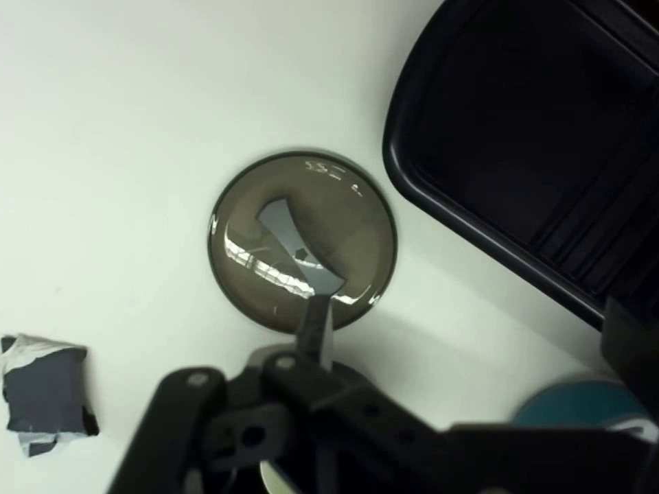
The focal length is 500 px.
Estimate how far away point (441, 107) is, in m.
0.283
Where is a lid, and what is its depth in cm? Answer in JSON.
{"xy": [303, 232], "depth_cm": 29.5}
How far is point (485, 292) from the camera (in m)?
0.314
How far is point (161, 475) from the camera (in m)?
0.083
